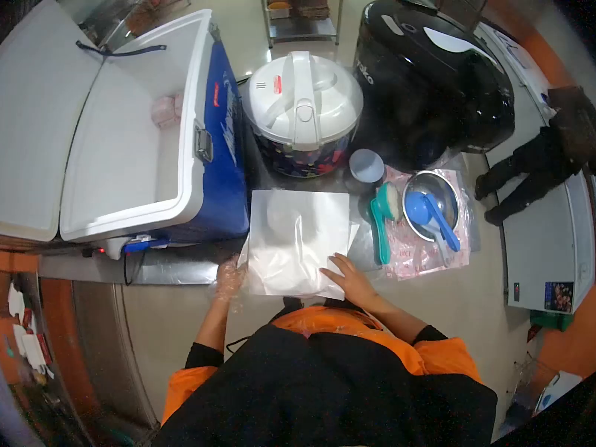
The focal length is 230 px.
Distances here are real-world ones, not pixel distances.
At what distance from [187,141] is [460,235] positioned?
71.2 cm

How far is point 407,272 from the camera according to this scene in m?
0.55

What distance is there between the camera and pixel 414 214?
1.777ft

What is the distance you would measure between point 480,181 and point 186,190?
6.081ft

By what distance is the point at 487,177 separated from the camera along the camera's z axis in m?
1.26

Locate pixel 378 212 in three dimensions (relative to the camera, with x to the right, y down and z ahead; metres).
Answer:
(0.207, -0.029, 0.564)

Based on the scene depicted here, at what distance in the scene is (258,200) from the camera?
1.866ft

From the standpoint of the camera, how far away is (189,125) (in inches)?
10.03

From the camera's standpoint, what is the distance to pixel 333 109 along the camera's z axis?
1.263 ft

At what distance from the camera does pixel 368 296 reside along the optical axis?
1.527 feet

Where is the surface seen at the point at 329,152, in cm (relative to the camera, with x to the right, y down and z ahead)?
(7.0, -15.1, 47.2)

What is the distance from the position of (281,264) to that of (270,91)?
39.7 cm

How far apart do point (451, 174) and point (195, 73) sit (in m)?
0.72

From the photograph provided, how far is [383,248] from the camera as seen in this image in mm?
553

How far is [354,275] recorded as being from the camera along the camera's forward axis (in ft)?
1.66

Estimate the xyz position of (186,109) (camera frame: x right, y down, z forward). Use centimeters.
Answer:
(-15.3, -16.1, 26.1)

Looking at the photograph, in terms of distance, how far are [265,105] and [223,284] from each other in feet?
1.26
